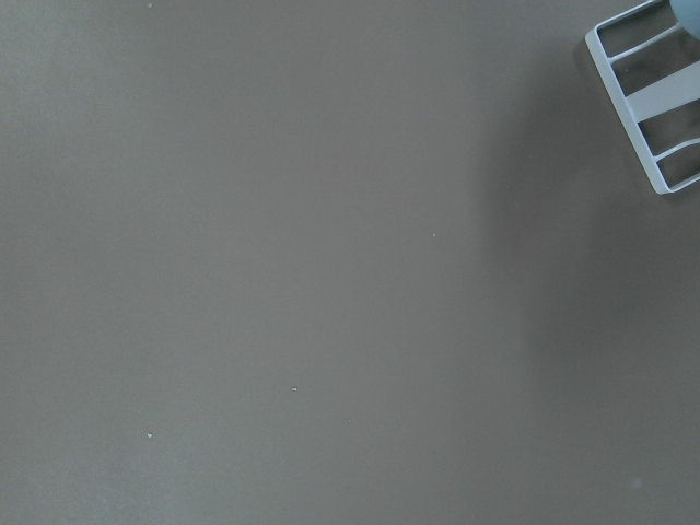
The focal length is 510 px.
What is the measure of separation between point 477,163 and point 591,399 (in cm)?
19.5

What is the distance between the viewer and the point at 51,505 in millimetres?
365

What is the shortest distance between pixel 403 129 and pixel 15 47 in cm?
28.1

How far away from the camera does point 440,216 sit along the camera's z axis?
0.37 meters

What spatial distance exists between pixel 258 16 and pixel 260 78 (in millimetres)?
44

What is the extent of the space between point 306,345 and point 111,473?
0.17 metres

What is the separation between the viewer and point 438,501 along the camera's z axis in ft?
1.23

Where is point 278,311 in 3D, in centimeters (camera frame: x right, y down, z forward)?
(-5.2, 3.3, 36.8)

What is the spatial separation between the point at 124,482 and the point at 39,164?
9.27 inches

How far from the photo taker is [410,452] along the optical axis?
14.71 inches

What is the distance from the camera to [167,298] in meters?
0.36

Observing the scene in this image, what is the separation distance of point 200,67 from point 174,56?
2.0 centimetres

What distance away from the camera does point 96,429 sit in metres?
0.36

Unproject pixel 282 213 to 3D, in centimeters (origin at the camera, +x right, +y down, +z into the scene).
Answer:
(-4.9, -3.7, 36.7)

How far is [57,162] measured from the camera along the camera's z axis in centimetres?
36.0

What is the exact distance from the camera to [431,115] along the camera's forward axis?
369mm

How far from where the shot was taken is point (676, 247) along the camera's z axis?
0.38 m

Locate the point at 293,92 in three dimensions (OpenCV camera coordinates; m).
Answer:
(-0.041, -0.124, 0.365)
